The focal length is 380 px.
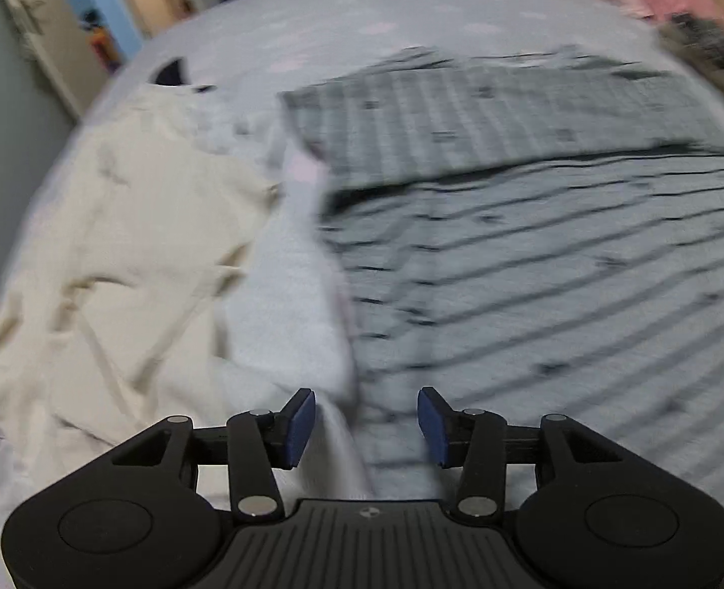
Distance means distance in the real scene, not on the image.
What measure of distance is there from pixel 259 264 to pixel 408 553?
0.683ft

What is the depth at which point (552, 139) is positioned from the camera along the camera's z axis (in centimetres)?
28.0

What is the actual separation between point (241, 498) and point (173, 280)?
19.8cm

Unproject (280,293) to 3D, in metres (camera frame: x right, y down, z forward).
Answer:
(-0.047, -0.001, 0.215)

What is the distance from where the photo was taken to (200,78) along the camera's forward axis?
20.84 inches

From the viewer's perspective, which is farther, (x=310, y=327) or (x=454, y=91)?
(x=454, y=91)

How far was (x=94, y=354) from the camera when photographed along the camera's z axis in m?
0.207

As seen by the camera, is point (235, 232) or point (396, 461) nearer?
point (396, 461)

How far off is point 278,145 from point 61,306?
9.81 inches

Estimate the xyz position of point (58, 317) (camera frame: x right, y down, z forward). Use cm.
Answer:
(-24.0, 1.5, 22.5)

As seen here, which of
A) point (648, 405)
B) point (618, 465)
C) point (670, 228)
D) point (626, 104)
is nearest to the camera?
point (618, 465)

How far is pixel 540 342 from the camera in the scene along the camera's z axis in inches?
7.85

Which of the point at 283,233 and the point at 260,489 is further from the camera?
the point at 283,233

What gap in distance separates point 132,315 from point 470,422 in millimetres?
218

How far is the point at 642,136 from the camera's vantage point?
0.277 meters

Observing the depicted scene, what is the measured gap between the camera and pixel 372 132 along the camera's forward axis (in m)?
0.319

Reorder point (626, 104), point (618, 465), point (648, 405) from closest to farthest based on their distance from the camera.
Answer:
point (618, 465), point (648, 405), point (626, 104)

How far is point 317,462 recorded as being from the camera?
0.505 ft

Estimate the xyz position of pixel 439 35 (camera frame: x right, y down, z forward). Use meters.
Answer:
(0.114, -0.392, 0.461)

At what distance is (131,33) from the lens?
2.129 m

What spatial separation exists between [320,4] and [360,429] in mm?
878

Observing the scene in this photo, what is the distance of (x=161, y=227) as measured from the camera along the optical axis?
249mm

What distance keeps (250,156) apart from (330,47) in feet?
1.083
